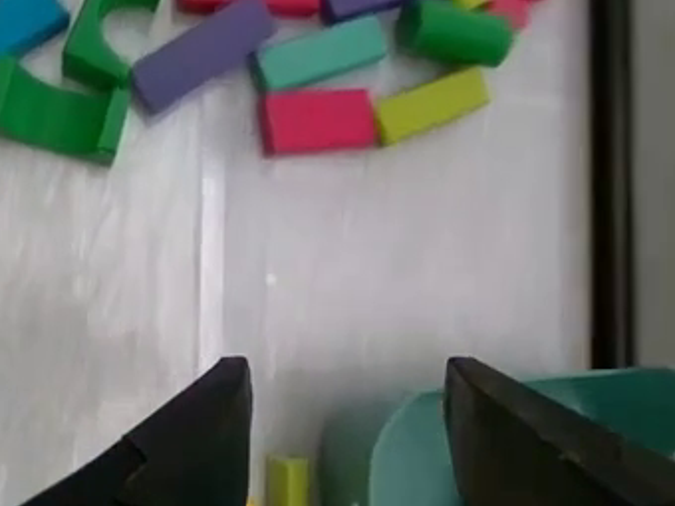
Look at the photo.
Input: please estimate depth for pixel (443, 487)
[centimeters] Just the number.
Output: 36.7
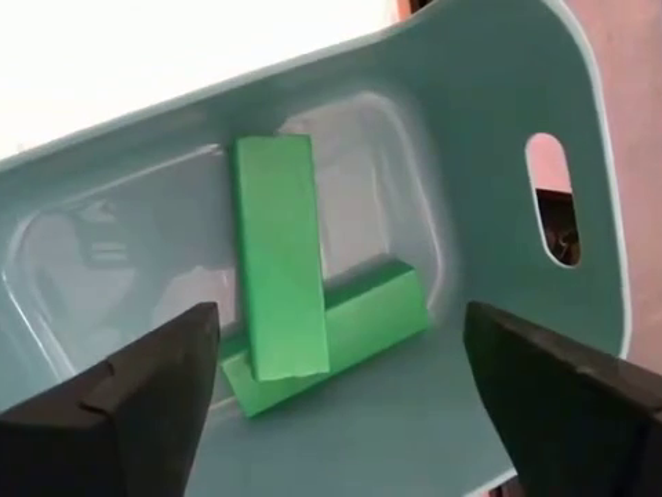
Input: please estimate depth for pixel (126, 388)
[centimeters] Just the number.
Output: 6.3
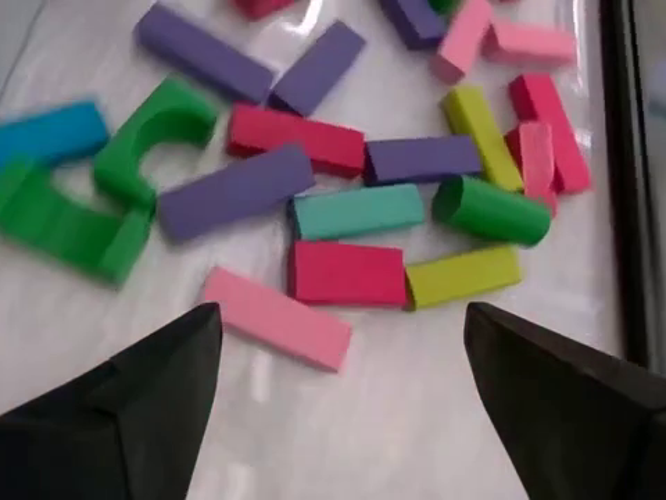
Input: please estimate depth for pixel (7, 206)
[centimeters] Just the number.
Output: 17.1
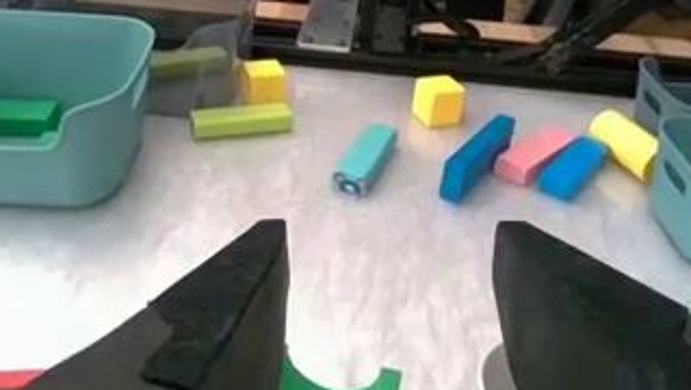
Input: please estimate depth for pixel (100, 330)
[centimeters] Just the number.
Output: 35.0
